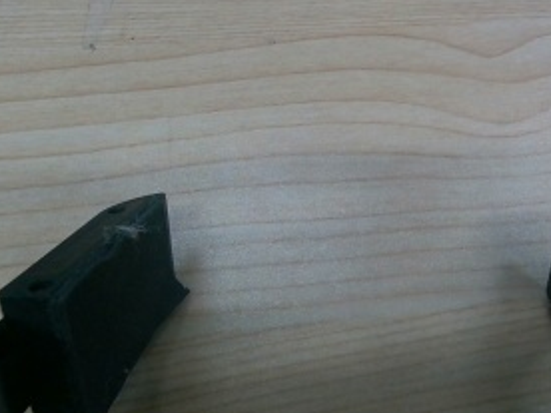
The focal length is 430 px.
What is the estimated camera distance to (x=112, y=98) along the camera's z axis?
0.13m

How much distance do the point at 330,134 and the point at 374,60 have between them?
30mm

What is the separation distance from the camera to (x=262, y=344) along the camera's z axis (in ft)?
0.32

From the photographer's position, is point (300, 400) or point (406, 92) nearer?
point (300, 400)

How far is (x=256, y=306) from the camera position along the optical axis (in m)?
0.10

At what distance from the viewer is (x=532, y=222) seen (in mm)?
102

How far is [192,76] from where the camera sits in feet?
0.43

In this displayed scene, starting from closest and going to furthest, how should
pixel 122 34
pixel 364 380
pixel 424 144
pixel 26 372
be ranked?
pixel 26 372, pixel 364 380, pixel 424 144, pixel 122 34

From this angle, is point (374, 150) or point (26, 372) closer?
point (26, 372)

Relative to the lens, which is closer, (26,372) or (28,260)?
(26,372)

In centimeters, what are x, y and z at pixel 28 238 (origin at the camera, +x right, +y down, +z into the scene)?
(-6.0, 0.8, 11.4)

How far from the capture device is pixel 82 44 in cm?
14.0

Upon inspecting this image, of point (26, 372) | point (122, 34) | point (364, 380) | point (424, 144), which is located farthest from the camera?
point (122, 34)

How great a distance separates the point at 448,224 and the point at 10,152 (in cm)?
11.8

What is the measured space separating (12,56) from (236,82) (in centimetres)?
7.0

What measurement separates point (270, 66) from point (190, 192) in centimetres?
4.6

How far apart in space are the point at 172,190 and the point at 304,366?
0.182 feet

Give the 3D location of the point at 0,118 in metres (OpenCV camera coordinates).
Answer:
(-0.077, -0.025, 0.130)

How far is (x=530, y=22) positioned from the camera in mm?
130

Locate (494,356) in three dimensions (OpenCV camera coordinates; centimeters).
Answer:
(4.8, 3.3, 9.0)

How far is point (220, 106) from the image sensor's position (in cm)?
12.6

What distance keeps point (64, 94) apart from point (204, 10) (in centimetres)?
5.0

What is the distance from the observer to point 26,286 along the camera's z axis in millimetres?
62
